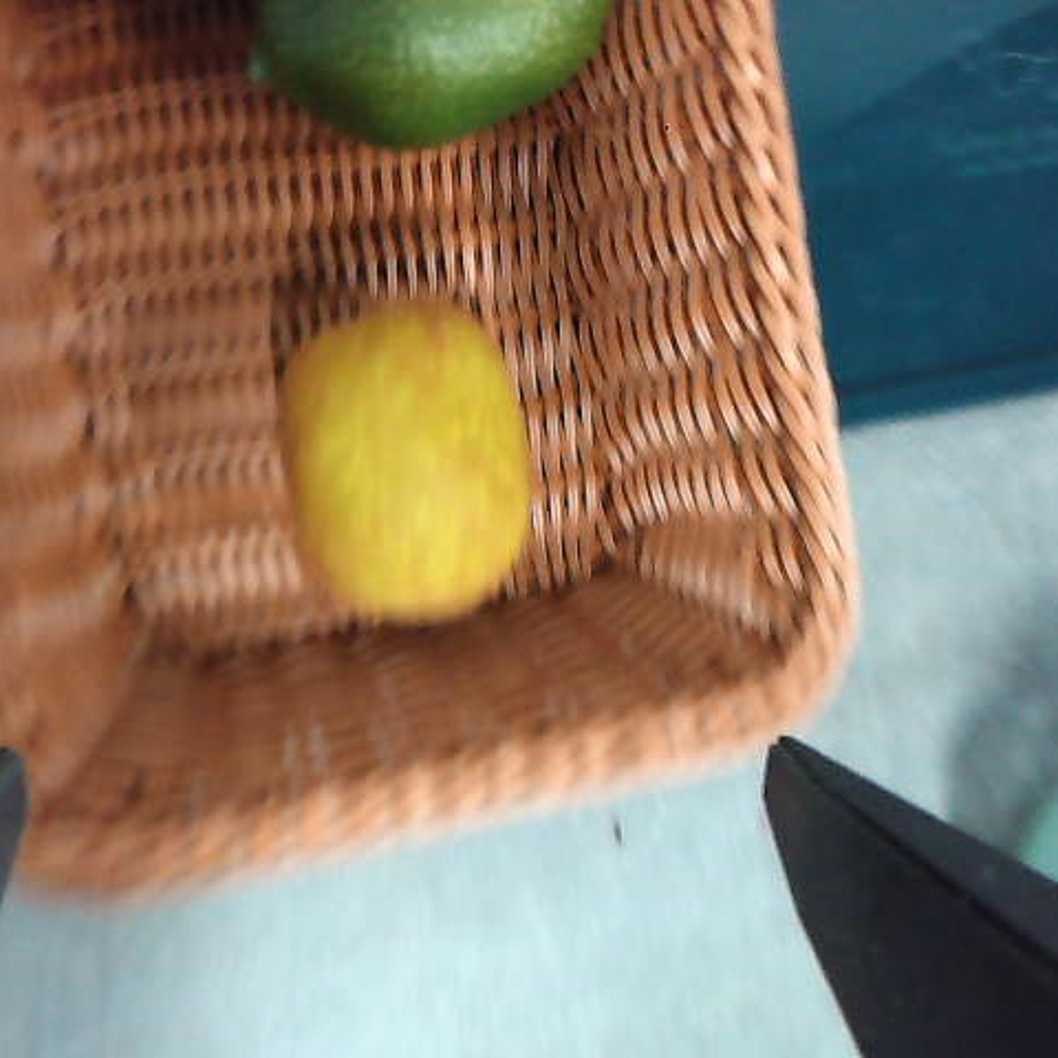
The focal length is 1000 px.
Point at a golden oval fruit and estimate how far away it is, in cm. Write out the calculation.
Location: (406, 461)
Edge pixels: (387, 307), (432, 621)
Span in the image = sqrt((432 - 387)^2 + (621 - 307)^2) = 317 px
True span ≈ 7.0 cm
Depth = focal length * true span / span in the image = 1000 * 7.0 / 317 = 22.1 cm
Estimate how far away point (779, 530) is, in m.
0.223
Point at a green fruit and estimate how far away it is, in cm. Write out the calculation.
Location: (433, 54)
Edge pixels: (254, 73), (576, 73)
Span in the image = 576 - 254 = 322 px
True span ≈ 7.4 cm
Depth = focal length * true span / span in the image = 1000 * 7.4 / 322 = 23.0 cm
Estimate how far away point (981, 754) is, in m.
0.299
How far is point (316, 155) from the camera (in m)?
0.257
